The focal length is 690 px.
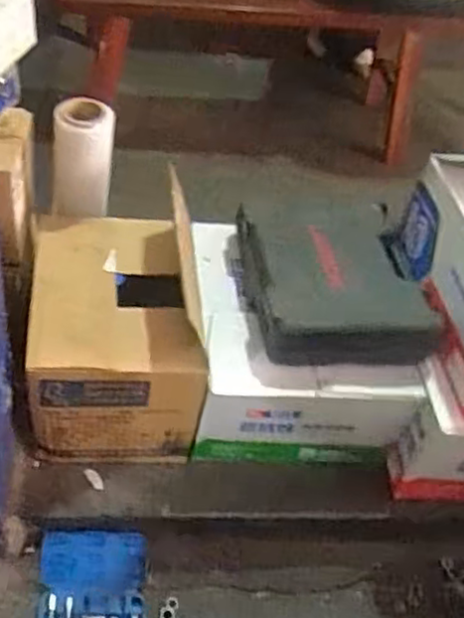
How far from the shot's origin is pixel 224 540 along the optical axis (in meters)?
1.44

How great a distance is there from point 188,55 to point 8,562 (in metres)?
1.97

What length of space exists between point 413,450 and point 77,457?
67.7 cm

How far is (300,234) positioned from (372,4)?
2.829 feet

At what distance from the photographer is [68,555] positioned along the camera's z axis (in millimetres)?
1359

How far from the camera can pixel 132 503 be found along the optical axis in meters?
1.36

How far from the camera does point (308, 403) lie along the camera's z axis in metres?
1.34

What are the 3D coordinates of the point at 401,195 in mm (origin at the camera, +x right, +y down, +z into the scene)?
(368, -252, 1622)

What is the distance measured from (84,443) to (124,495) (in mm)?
136

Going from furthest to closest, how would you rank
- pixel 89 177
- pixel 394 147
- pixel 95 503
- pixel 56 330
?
1. pixel 394 147
2. pixel 89 177
3. pixel 95 503
4. pixel 56 330

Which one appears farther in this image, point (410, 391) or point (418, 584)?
point (418, 584)

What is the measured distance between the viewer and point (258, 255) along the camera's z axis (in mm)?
1530

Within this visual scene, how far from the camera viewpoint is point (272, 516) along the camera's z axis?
146.6 cm

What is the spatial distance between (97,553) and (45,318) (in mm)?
506

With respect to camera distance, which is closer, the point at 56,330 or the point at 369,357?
the point at 56,330

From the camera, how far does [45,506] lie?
1.34m

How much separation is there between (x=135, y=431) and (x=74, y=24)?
1598 millimetres

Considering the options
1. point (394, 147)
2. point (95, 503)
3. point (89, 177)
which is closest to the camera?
point (95, 503)

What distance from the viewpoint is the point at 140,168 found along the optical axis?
1.94m

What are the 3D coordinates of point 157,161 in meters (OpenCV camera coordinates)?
(-0.217, -0.419, 1.966)

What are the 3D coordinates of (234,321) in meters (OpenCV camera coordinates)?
(0.001, 0.026, 1.425)

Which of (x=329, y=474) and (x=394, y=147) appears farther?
(x=394, y=147)

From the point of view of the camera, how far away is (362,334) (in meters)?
1.40
